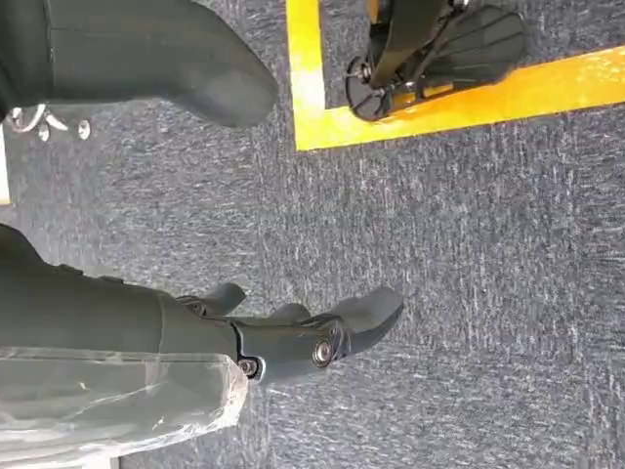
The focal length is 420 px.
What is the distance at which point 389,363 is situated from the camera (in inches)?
26.29

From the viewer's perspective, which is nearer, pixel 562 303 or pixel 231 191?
pixel 562 303

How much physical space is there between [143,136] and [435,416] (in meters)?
0.80

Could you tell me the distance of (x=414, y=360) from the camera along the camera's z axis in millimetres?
646

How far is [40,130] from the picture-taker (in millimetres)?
1146

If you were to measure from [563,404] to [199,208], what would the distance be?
2.242 ft

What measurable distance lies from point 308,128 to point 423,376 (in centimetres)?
43.1

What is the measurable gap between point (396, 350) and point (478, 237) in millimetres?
211

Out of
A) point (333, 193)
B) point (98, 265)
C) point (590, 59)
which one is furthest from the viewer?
point (98, 265)

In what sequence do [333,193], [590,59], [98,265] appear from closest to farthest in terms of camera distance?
[590,59] → [333,193] → [98,265]

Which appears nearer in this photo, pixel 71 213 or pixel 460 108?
pixel 460 108

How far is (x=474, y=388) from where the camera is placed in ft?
1.98

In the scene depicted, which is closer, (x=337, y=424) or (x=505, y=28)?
(x=505, y=28)

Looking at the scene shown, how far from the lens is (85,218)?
42.35 inches

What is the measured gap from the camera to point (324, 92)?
0.68m

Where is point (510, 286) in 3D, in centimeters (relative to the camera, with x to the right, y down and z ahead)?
(25.7, 6.9, 56.7)

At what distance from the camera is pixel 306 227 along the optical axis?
725 mm

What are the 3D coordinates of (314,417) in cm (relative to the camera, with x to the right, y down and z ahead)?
(0.3, 32.7, 75.2)

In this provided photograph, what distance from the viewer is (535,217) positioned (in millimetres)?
545

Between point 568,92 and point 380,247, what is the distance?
30.8 cm

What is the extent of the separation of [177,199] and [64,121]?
0.47 m

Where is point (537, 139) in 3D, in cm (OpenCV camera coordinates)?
(27.6, -11.7, 53.7)

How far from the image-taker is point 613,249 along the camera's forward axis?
1.667ft
